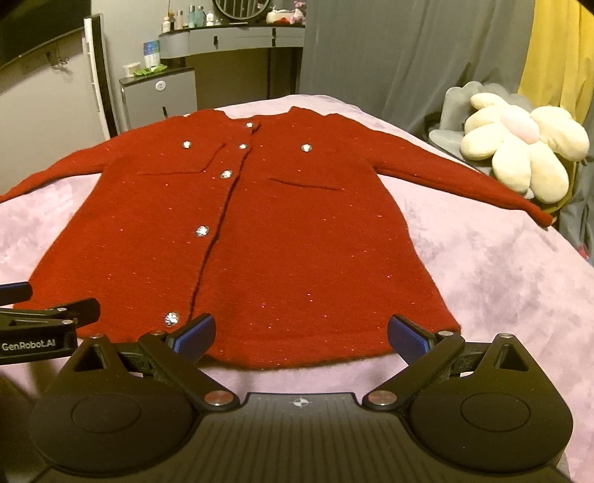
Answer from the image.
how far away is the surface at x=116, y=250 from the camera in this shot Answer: Roughly 0.275 metres
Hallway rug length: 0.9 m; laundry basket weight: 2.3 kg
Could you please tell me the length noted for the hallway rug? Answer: 0.9 m
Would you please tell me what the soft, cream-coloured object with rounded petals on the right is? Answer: It is a plush cushion shaped like a flower.
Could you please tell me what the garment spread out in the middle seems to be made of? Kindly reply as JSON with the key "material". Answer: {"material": "fuzzy knit fabric"}
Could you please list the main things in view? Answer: Cardigan, bed, flower cushion, curtains, vanity, mirror, cabinet, gripper
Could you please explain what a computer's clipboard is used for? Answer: It temporarily holds copied or cut data so that it can be pasted elsewhere.
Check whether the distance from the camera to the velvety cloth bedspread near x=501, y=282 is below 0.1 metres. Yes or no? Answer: No
